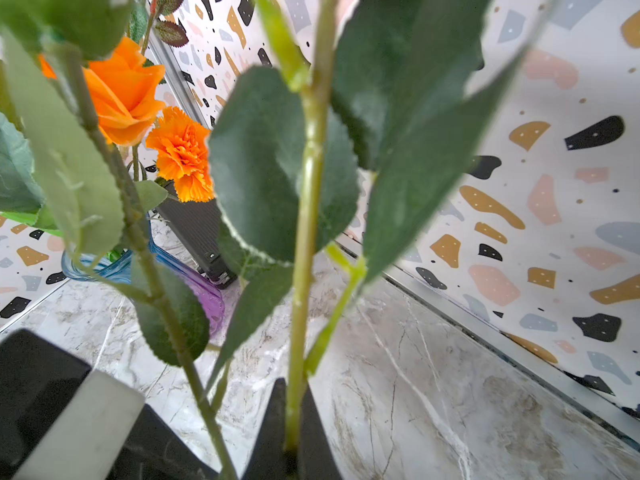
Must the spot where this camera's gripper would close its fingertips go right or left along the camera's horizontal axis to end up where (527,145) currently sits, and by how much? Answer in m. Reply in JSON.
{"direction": "right", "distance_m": 0.180}

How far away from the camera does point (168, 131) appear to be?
0.650 ft

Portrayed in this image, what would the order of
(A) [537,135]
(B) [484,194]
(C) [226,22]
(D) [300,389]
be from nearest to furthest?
(D) [300,389] < (A) [537,135] < (B) [484,194] < (C) [226,22]

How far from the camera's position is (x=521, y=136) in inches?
9.52

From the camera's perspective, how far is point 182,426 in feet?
1.167

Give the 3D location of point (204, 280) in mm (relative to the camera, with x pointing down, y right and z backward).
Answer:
(62, -190, -422)

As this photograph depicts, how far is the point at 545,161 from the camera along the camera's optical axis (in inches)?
9.55

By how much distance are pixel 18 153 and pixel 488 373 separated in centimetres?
50.6

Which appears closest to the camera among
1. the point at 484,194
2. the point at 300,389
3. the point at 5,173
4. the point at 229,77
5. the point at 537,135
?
the point at 300,389

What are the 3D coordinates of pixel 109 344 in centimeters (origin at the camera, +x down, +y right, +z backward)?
(17.4, -37.6, -44.0)

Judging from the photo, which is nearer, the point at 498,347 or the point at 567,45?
the point at 567,45

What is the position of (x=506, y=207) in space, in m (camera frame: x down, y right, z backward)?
(-0.030, 0.183, -0.289)

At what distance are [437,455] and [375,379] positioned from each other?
3.63 inches

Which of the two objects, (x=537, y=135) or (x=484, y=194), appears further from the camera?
(x=484, y=194)

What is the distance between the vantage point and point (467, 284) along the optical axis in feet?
1.296

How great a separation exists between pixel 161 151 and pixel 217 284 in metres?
0.296

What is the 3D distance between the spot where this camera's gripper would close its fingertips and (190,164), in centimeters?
17.9

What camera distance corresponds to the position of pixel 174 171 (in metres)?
0.198

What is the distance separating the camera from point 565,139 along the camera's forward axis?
0.737ft

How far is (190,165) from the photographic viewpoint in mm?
204

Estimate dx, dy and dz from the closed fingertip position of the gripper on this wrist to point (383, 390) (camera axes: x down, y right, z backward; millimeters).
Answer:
(130, 90, -264)

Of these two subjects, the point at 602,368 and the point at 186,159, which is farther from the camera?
the point at 602,368

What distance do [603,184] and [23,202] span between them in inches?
18.04

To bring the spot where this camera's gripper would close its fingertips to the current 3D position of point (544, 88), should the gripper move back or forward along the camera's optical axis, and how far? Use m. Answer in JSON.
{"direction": "forward", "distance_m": 0.118}

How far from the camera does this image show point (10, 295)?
53.5cm

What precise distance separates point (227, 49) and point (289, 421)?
518mm

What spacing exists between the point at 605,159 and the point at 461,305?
25.7 cm
